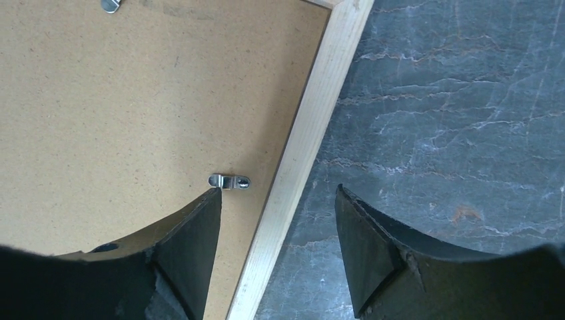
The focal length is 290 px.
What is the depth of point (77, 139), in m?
0.163
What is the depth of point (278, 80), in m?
0.148
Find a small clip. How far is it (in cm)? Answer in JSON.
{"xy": [229, 180], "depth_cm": 16.8}
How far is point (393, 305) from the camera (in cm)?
7.3
